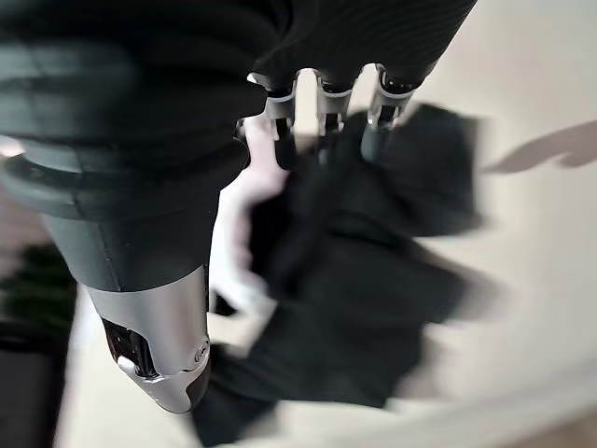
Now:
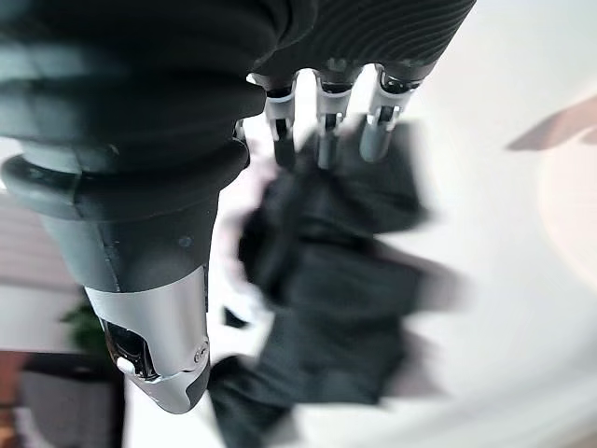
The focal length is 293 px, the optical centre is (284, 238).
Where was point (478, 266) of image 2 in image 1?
[522, 279]
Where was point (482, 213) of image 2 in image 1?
[540, 223]
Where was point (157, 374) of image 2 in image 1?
on the gripper
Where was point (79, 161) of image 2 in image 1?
on the gripper
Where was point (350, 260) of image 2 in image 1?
[384, 257]
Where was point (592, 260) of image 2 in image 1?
out of view
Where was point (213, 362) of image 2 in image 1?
hidden
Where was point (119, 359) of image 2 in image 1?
on the gripper
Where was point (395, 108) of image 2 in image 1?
on the gripper
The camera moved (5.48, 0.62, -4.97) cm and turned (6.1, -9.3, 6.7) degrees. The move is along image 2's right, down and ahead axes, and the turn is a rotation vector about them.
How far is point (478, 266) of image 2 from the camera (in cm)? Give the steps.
In image 1: (522, 279)
Lens distortion: small
Without the rotation = (522, 279) rotated by (-6.1, 9.3, -6.7) degrees = (625, 284)
Shift in x = 625 - 478 = 147 px
Pixels from centre = 625 - 284 = 341 px
Depth = (focal length * move right - pixels from centre * move ahead) / shift = (293 * 5.48 - 341 * (-4.97)) / 147 = (1605.64 - (-1694.77)) / 147 = 3300.41 / 147 = 22.5 cm
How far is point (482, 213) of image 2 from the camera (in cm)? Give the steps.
In image 1: (540, 223)
Lens distortion: small
Without the rotation = (540, 223) rotated by (-6.1, 9.3, -6.7) degrees = (634, 216)
Shift in x = 634 - 482 = 152 px
Pixels from centre = 634 - 284 = 350 px
Depth = (focal length * move right - pixels from centre * move ahead) / shift = (293 * 5.48 - 350 * (-4.97)) / 152 = (1605.64 - (-1739.5)) / 152 = 3345.14 / 152 = 22.0 cm
